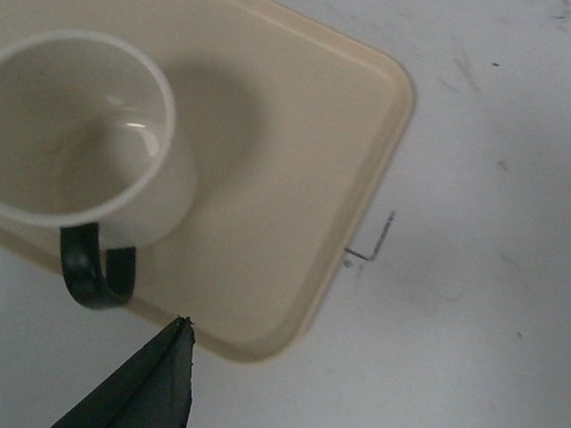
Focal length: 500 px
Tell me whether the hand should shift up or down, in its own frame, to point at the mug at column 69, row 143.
Down.
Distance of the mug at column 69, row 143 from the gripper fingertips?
Roughly 26.8 centimetres.
